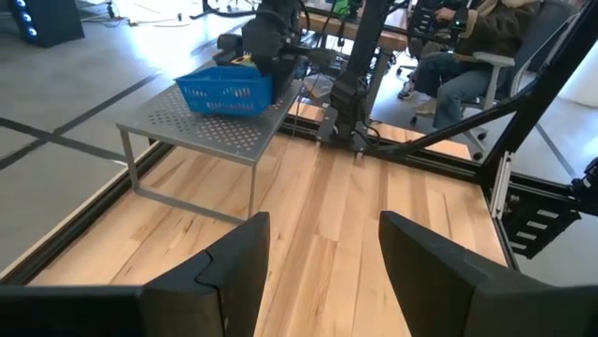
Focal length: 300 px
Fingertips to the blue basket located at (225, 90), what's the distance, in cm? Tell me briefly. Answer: It measures 41 centimeters.
